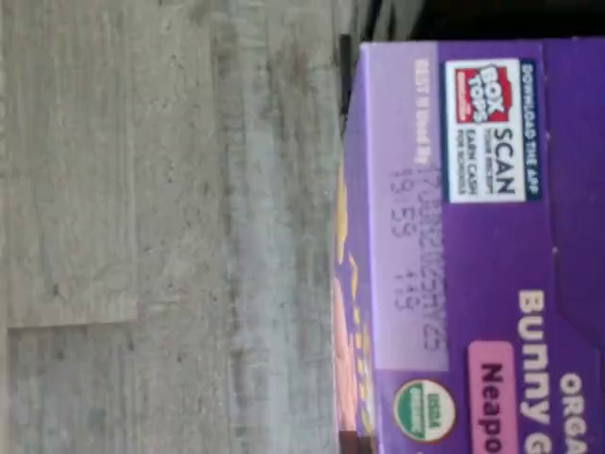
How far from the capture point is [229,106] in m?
0.393

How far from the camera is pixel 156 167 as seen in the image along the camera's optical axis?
38.8 cm

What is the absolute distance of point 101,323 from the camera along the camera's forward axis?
1.239 feet

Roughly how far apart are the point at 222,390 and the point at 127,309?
0.083 meters

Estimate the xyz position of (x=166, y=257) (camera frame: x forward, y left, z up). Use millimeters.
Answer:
(383, 96, -14)

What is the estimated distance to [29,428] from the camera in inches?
14.60

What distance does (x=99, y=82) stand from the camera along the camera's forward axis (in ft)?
1.287

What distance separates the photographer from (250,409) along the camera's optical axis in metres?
0.375

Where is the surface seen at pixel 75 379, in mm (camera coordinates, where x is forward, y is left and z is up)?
(374, 153, -93)

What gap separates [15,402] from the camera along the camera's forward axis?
372 mm

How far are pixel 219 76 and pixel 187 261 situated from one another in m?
0.129

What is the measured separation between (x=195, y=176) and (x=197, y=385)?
139 millimetres

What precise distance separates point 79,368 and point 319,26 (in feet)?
0.923

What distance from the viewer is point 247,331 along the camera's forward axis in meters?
0.380

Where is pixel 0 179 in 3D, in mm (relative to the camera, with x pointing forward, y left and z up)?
(385, 208, 39)

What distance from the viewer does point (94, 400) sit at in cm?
37.3

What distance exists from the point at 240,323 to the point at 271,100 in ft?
0.506

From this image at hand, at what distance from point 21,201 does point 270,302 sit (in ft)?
0.590
